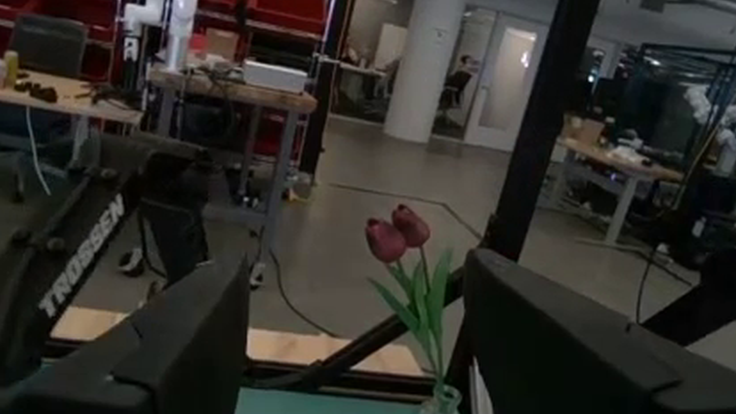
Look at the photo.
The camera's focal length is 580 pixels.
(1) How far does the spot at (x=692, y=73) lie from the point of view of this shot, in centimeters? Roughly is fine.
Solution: That's 548 cm.
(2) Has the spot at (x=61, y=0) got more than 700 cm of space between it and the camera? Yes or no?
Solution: No.
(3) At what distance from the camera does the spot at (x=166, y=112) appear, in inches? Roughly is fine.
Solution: The spot at (x=166, y=112) sits about 109 in away.
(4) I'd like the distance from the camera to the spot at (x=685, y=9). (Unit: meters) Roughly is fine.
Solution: I'd say 5.60 m.
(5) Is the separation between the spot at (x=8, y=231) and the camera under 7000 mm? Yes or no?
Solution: Yes.
